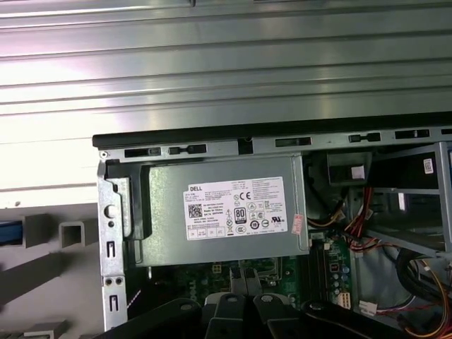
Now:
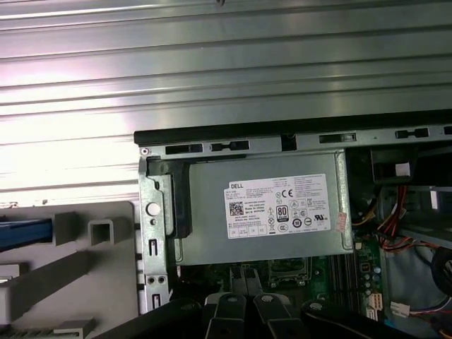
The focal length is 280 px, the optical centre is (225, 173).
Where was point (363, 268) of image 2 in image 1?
[332, 267]
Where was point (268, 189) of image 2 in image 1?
[226, 192]
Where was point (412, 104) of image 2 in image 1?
[381, 107]
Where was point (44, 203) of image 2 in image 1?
[16, 205]
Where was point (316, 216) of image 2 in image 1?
[273, 218]
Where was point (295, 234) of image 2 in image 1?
[253, 236]
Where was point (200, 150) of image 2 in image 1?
[159, 154]
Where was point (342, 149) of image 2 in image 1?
[299, 152]
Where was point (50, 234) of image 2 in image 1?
[20, 236]
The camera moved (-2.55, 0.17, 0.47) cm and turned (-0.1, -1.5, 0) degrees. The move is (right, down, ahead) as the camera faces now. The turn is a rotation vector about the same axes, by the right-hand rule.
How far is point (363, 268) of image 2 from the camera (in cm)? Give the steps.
Same point in image 1: (332, 267)
Lens distortion: small
With the camera's turn undone = (332, 267) rotated by (0.1, 1.5, 0) degrees = (340, 267)
Shift in x = 340 - 363 = -23 px
Pixels from centre = 340 - 225 = 115 px
Depth = (focal length × move right - pixels from centre × move ahead) / shift = (280 × (-2.55) - 115 × 0.47) / (-23) = (-714 - 54.05) / (-23) = -768.05 / (-23) = 33.4 cm
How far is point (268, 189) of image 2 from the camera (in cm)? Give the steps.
Same point in image 1: (226, 192)
Lens distortion: small
With the camera's turn undone = (226, 192) rotated by (0.1, 1.5, 0) degrees = (233, 192)
Shift in x = 233 - 268 = -35 px
Pixels from centre = 233 - 225 = 8 px
Depth = (focal length × move right - pixels from centre × move ahead) / shift = (280 × (-2.55) - 8 × 0.47) / (-35) = (-714 - 3.76) / (-35) = -717.76 / (-35) = 20.5 cm
